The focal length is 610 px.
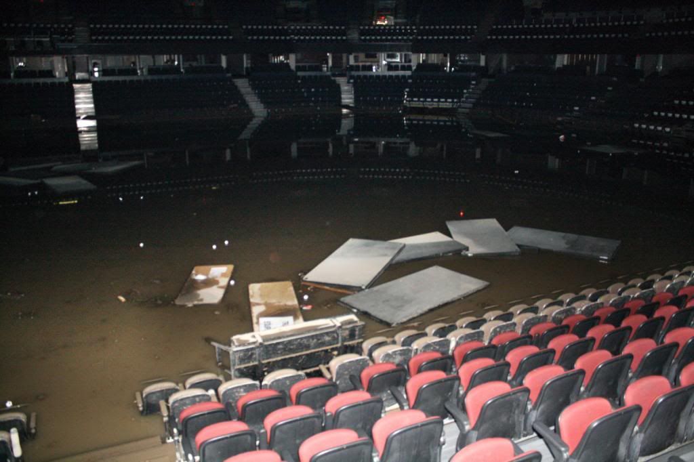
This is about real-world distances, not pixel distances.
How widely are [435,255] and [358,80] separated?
80.1ft

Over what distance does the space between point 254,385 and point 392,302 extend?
387 cm

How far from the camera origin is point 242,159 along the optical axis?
19453mm

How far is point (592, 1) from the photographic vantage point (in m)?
28.3

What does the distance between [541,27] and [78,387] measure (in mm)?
28571

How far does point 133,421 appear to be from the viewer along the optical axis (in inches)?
243

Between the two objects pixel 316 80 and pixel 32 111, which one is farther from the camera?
pixel 316 80

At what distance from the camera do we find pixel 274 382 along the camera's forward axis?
5641mm

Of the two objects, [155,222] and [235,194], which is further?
[235,194]

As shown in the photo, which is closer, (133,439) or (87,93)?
(133,439)

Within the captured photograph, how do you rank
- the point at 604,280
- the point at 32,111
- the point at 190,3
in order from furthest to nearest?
1. the point at 190,3
2. the point at 32,111
3. the point at 604,280

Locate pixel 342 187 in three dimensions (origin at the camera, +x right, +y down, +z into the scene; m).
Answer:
(-0.12, -1.12, 15.81)

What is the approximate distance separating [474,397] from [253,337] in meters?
3.20

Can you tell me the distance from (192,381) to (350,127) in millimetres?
21745

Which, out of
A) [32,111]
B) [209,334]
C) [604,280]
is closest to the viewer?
[209,334]

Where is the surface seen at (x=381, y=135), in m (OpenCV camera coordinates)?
(1.40, -3.86, 24.34)

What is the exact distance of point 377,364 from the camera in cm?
588

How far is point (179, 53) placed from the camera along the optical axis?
29984 mm

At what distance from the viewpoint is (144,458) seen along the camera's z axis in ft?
16.4

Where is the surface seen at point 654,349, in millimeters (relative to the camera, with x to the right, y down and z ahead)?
(2457, 951, 4840)

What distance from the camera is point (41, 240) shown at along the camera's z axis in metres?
11.7

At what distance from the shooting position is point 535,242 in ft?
37.4

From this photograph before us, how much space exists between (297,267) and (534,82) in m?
23.9
